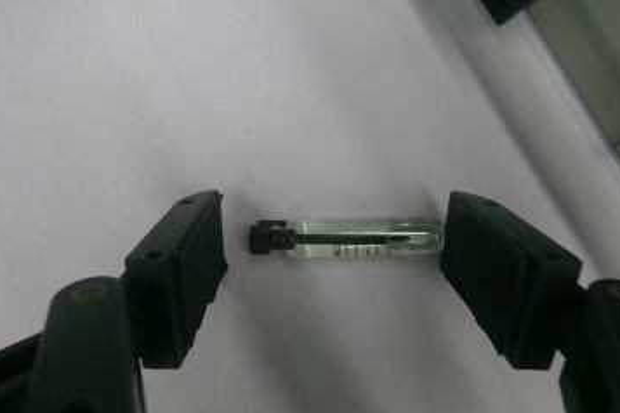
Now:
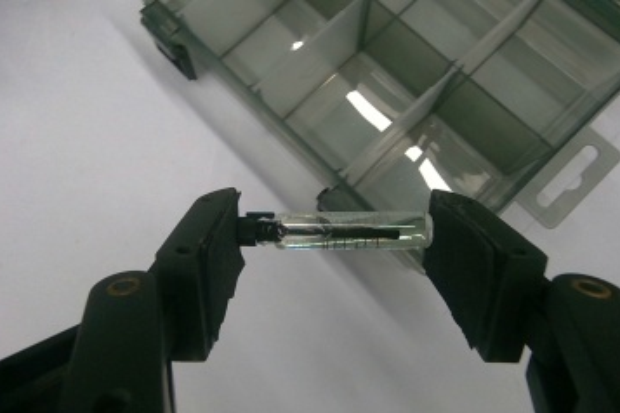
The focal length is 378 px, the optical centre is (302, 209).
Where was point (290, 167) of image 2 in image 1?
out of view
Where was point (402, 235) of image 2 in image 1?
moved
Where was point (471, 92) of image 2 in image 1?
out of view
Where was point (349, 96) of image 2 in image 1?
out of view
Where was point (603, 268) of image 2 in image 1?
out of view
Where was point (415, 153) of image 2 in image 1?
out of view
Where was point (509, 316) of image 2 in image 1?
on the gripper
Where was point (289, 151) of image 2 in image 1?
out of view
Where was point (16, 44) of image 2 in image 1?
out of view
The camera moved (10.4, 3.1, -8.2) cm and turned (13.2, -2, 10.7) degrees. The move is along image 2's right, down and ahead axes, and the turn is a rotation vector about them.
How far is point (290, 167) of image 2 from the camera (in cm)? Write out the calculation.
Same point in image 1: out of view, so can't triangulate
Estimated depth ≈ 18.3 cm
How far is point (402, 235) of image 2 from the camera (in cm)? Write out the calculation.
Same point in image 1: it moved, so can't triangulate
Estimated depth ≈ 8.7 cm
